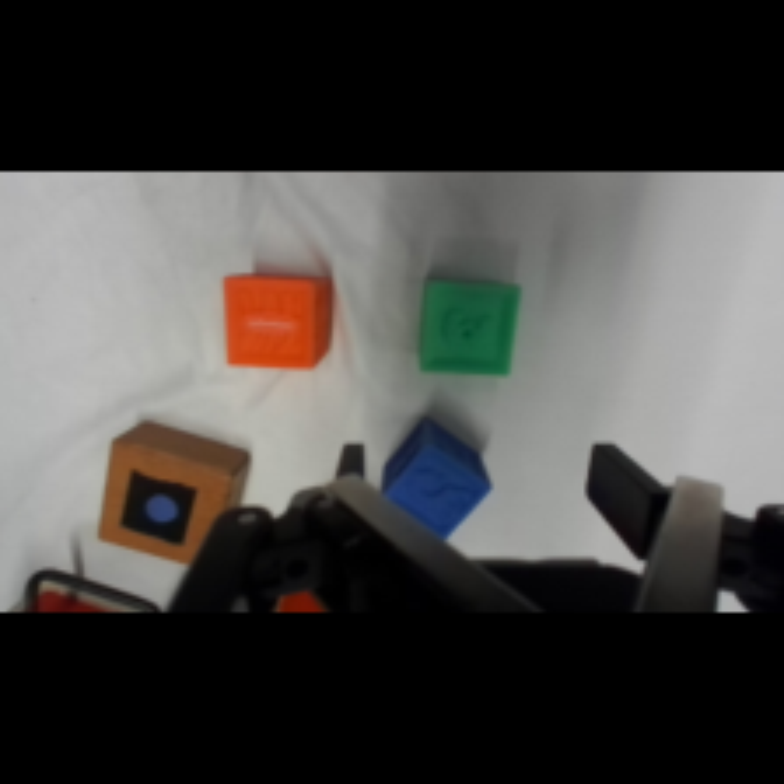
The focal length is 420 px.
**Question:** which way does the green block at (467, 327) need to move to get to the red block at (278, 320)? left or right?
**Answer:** left

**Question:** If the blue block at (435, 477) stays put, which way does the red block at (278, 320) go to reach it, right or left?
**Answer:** right

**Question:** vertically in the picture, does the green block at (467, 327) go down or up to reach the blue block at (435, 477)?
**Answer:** down

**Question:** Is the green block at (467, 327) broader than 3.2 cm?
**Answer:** yes

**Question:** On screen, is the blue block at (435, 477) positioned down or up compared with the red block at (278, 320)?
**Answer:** down

